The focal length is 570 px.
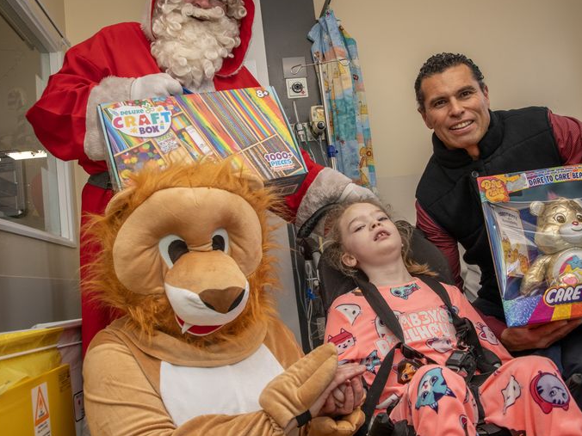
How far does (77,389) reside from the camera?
1604 mm

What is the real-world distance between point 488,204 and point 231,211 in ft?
2.53

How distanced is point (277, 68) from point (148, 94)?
183 cm

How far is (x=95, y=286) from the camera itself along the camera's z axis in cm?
134

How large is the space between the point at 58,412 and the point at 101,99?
31.7 inches

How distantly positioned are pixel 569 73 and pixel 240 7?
2.81 metres

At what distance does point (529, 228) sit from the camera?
158 centimetres

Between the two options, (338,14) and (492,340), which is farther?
(338,14)

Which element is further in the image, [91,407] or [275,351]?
[275,351]

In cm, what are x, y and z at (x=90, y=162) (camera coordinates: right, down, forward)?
(-59, -16, 172)

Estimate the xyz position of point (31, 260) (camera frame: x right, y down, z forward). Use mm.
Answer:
(-1056, 175, 2406)

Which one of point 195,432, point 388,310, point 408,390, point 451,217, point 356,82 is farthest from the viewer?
point 356,82

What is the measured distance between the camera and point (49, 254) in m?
2.66

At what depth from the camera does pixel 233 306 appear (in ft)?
4.02

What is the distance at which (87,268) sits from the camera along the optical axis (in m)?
1.53

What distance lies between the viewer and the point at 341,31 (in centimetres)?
337

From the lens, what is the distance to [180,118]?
1.46 metres

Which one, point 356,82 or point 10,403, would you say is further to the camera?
point 356,82

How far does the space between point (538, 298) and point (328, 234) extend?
30.1 inches

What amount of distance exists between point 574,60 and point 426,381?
3415 millimetres

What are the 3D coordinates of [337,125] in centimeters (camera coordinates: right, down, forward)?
(26, -52, 319)

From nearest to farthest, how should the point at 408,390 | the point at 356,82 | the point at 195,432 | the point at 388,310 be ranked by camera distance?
the point at 195,432
the point at 408,390
the point at 388,310
the point at 356,82

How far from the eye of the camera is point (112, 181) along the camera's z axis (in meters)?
1.43
